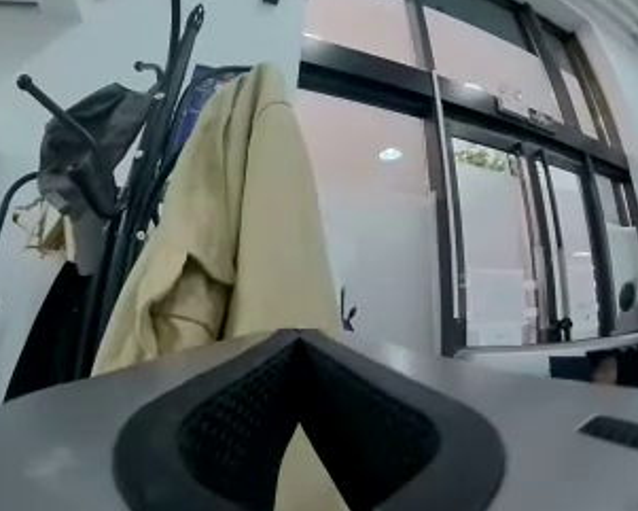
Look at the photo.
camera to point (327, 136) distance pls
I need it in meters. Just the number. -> 1.624
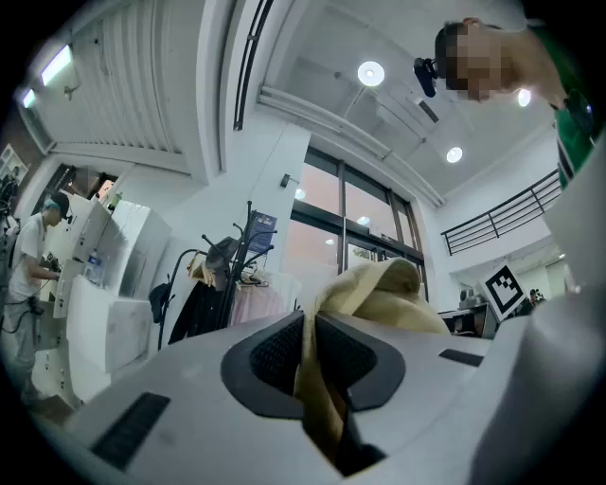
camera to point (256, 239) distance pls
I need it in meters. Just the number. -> 1.413
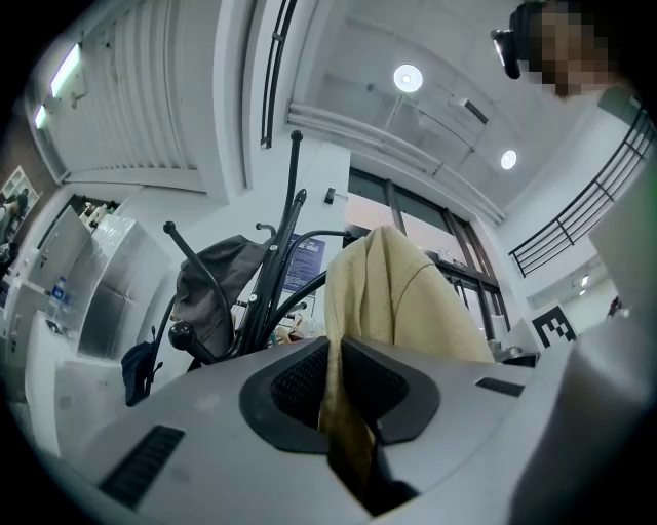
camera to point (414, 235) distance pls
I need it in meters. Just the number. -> 2.203
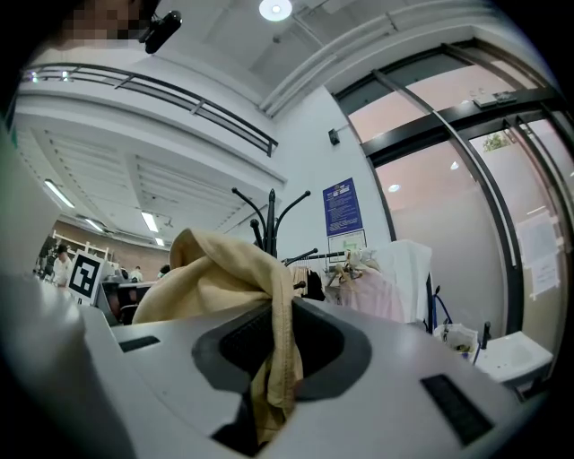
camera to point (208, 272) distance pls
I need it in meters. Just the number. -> 0.125
